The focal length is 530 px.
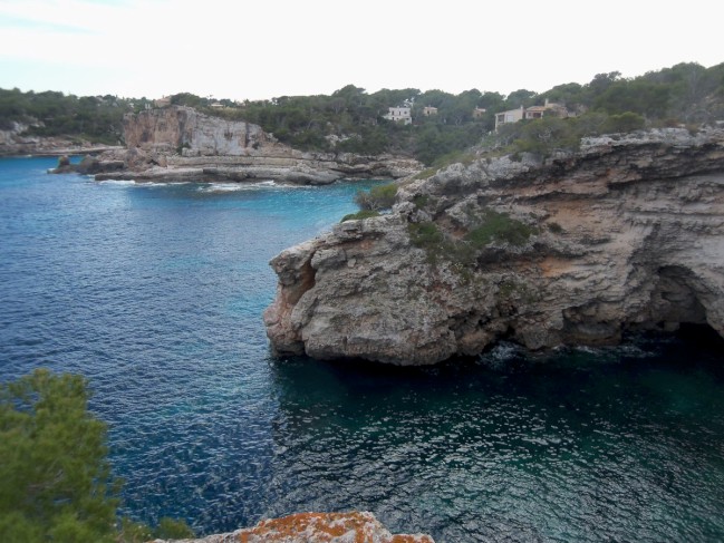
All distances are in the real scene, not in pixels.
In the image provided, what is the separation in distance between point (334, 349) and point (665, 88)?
35621 mm

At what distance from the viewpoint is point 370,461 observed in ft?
74.0

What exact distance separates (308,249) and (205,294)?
1405 centimetres

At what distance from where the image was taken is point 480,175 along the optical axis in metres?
35.4

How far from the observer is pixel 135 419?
25.5m

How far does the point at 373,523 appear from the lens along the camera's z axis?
1041 centimetres

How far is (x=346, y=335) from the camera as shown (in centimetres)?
3100

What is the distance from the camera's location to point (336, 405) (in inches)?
1070

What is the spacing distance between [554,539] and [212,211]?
6845cm

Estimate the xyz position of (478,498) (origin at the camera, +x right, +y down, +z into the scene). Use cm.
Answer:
(443, 869, 2029)

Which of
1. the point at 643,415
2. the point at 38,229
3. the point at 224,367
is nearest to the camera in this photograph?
the point at 643,415

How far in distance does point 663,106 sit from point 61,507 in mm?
49095

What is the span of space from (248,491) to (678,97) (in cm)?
4497

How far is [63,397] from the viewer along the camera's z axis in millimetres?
10827

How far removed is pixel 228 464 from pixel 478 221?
21170mm

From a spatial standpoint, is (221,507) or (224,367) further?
(224,367)

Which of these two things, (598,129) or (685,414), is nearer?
(685,414)

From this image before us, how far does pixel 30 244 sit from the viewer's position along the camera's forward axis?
57.5m

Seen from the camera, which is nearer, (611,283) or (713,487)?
(713,487)

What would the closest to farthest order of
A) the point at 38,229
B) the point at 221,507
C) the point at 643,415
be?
1. the point at 221,507
2. the point at 643,415
3. the point at 38,229

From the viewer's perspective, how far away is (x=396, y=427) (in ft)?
82.0

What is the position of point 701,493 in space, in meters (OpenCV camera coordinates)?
(12.99, 8.50, 20.34)

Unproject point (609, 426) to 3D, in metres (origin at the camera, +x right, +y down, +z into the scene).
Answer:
(11.55, 7.23, 24.77)
